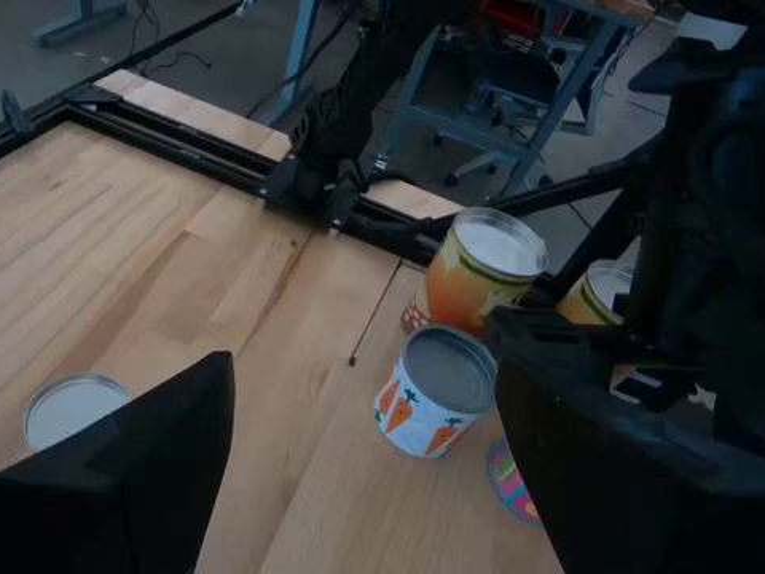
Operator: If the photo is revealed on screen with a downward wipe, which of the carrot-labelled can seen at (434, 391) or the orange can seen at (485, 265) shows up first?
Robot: the orange can
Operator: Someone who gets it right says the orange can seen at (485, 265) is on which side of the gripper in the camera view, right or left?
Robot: right
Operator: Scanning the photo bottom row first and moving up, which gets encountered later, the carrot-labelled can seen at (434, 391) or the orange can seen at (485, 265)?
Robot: the orange can
